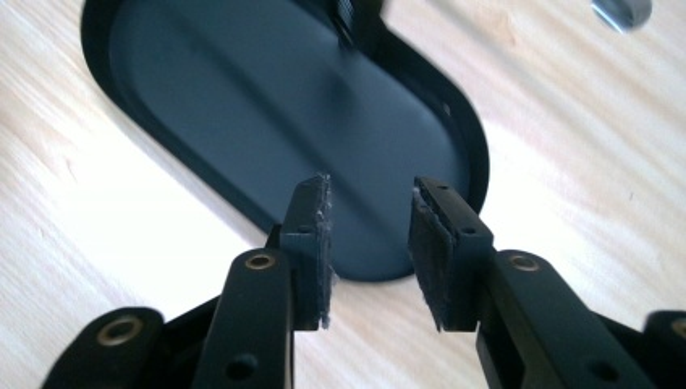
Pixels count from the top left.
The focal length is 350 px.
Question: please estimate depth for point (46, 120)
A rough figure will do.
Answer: 0.24 metres

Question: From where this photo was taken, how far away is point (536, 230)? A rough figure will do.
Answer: 0.25 metres

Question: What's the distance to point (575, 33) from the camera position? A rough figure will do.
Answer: 0.27 metres

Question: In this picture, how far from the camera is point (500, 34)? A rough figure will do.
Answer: 0.27 metres

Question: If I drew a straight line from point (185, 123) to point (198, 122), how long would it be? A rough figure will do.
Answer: 0.01 metres

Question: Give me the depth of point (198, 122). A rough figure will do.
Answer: 0.25 metres

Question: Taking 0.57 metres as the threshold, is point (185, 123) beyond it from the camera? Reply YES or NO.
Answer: NO

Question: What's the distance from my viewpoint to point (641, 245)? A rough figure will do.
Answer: 0.25 metres

